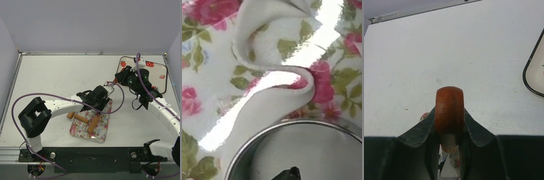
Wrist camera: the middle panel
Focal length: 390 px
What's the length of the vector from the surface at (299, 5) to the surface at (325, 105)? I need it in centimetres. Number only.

4.8

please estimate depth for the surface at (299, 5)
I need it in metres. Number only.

0.187

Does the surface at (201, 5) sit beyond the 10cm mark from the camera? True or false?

true

